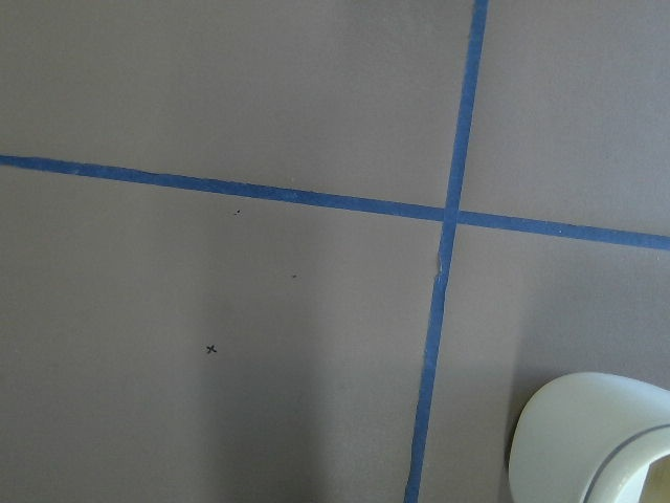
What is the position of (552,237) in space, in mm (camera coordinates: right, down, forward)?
(159, -9, 358)

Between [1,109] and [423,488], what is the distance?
17.13 inches

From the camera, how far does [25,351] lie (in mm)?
378

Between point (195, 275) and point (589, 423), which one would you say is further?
point (195, 275)

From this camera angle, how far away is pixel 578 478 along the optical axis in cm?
25.4

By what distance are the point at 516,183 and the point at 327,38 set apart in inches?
6.96

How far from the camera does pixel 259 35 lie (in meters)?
0.361

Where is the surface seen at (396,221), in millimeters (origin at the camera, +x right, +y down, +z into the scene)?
(45, -21, 362)

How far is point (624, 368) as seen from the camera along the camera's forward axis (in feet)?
1.177

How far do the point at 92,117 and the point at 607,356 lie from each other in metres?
0.427

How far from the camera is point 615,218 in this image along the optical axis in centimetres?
35.5

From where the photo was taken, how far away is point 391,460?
36.9cm

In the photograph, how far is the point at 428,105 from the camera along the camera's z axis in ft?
1.172

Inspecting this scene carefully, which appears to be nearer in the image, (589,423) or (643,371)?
(589,423)

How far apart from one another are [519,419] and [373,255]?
0.161m

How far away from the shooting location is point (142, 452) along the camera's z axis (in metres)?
0.377

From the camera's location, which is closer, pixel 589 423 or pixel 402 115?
pixel 589 423

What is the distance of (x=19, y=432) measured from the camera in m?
0.380

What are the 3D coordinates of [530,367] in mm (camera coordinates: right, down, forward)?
(145, 88, 362)

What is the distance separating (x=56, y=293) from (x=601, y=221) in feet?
1.367

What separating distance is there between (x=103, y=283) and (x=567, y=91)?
37.7 centimetres
